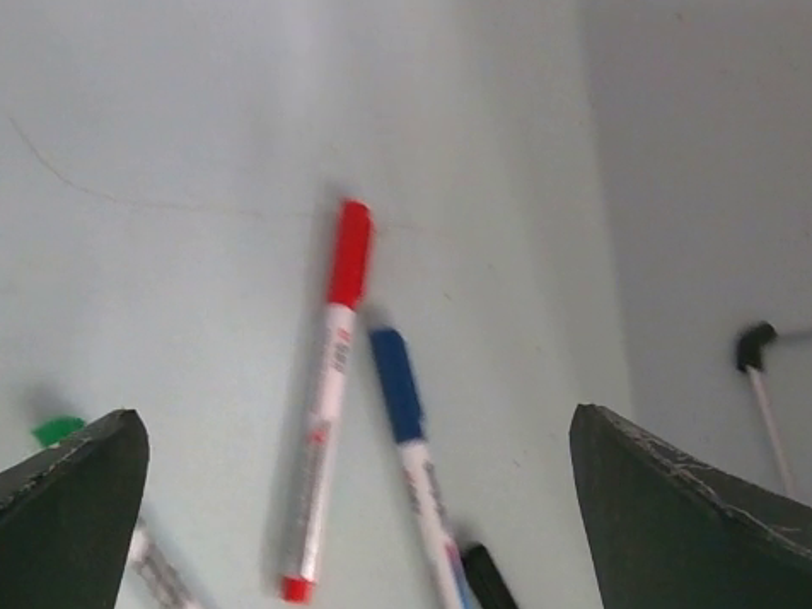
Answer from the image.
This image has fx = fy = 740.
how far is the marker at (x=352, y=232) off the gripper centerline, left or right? 0.3 cm left
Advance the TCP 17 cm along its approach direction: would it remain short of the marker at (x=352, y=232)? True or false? False
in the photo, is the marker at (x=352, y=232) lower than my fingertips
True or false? False
